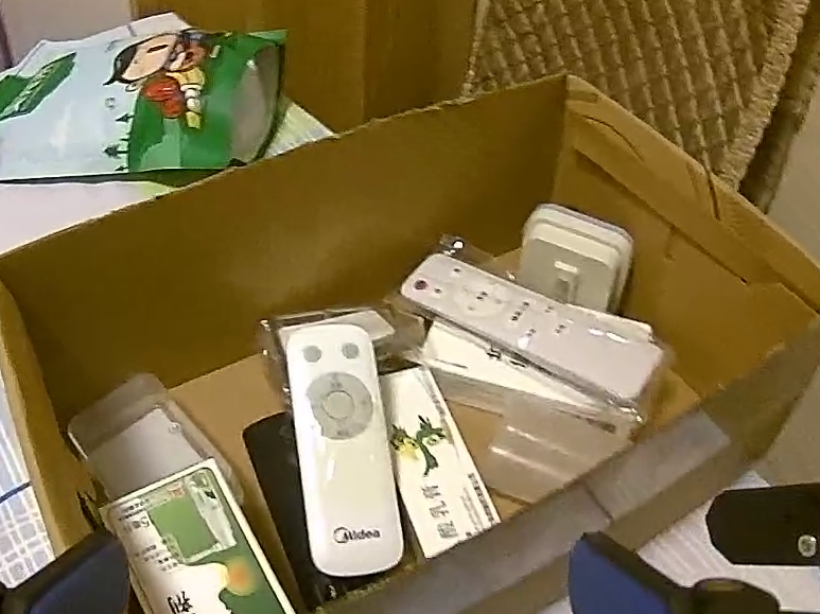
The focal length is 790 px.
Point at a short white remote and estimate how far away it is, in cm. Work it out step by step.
Location: (347, 476)
Endpoints: (298, 454), (388, 442)
Size in the image = √((388 - 298)² + (454 - 442)²) = 91 px
Real size ≈ 4.1 cm
Distance = focal length × real size / size in the image = 790 × 4.1 / 91 = 35.6 cm
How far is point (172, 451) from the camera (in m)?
0.380
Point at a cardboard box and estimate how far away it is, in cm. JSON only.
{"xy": [164, 290], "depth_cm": 38.2}
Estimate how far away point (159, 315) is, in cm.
39.2
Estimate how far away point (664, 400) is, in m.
0.418
